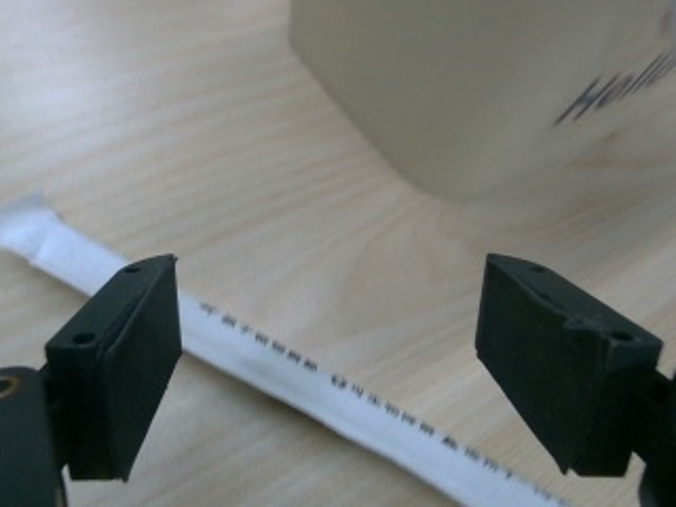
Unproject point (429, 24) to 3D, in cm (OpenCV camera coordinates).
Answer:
(3.1, -7.8, 15.8)

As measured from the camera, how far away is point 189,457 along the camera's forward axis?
0.428 feet

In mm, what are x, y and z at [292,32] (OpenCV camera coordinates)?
(-23, -112, 230)

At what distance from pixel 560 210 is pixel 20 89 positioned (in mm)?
246

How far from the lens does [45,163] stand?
0.172 m

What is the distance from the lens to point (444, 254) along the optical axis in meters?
0.188

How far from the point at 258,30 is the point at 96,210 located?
0.446 feet

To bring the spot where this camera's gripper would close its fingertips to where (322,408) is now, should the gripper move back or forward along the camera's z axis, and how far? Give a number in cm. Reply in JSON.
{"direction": "forward", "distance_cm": 3.1}

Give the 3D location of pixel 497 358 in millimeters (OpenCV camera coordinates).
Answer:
(32, 21, 96)

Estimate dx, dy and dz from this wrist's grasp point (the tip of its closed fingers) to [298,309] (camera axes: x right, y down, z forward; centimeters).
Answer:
(-1.3, 1.2, 4.8)

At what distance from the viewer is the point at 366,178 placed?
7.90 inches

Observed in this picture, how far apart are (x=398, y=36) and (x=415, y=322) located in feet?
0.346

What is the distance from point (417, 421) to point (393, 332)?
3.1cm

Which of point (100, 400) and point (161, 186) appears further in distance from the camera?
point (161, 186)

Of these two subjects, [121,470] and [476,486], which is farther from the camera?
[476,486]

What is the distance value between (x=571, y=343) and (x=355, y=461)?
8.7 cm

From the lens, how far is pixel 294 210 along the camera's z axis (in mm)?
185

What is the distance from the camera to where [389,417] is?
146 millimetres

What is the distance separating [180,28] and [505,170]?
0.574 ft

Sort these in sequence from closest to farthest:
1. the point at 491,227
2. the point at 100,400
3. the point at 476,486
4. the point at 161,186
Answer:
the point at 100,400 → the point at 476,486 → the point at 161,186 → the point at 491,227

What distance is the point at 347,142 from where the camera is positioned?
0.689ft

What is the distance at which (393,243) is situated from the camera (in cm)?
18.6

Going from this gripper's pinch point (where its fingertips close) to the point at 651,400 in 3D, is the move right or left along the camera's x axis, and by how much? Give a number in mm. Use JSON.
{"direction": "right", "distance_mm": 46}

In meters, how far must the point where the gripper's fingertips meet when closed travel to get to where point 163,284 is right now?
0.043

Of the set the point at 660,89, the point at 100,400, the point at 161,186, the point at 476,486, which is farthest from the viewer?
the point at 660,89

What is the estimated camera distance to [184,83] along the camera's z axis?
21.0cm

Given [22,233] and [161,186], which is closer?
[22,233]
